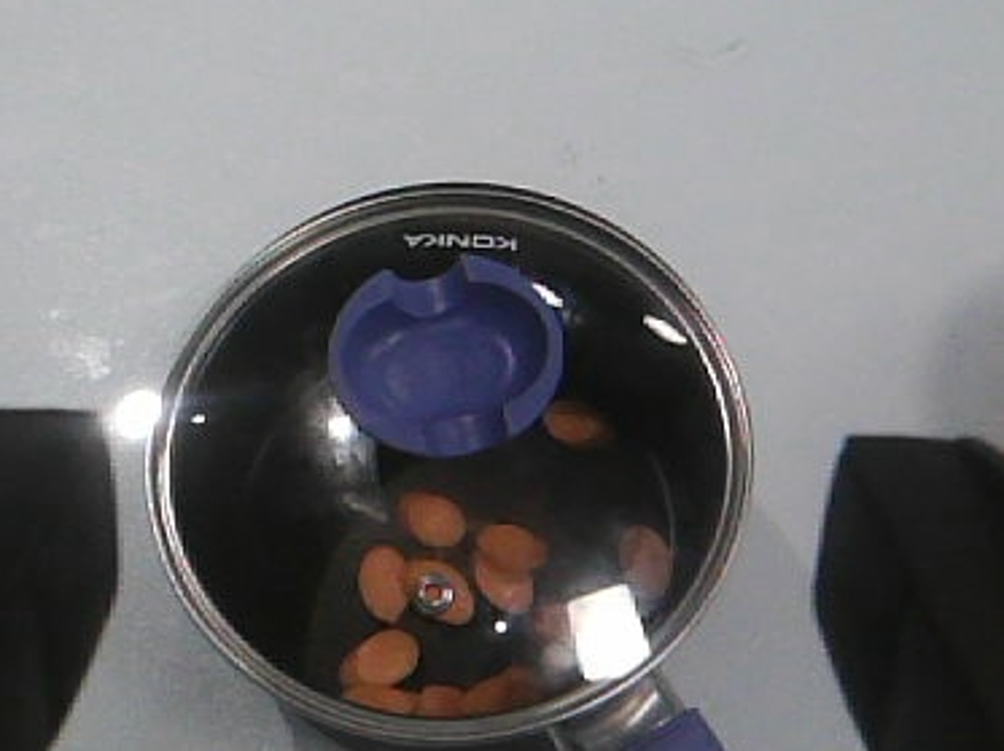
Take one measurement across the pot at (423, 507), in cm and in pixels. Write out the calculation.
Physical size ≈ 14.6 cm
Opposite edges: (186, 607), (735, 530)
Size in the image = √((735 − 186)² + (607 − 530)²) = 554 px
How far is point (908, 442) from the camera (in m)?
0.108
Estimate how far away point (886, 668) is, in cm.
9.7
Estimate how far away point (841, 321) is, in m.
0.494
